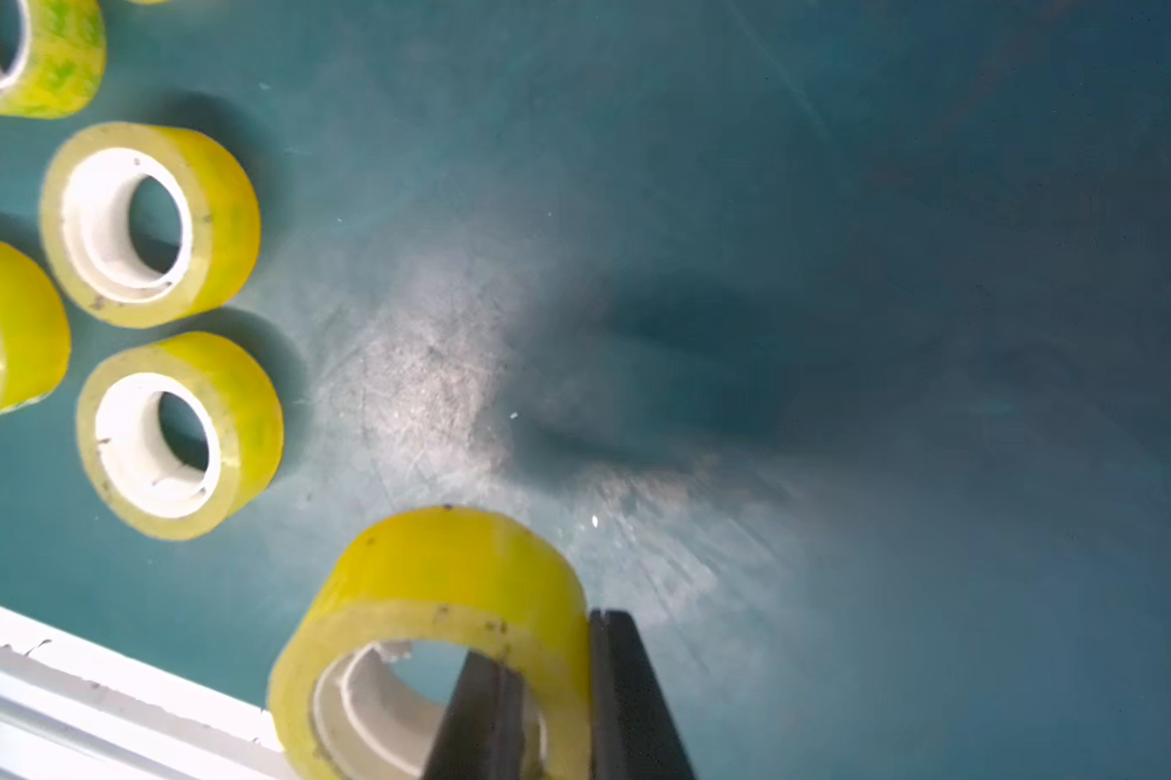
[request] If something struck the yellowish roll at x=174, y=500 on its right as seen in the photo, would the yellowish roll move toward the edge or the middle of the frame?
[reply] the edge
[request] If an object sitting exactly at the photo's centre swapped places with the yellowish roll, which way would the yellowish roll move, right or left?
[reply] right
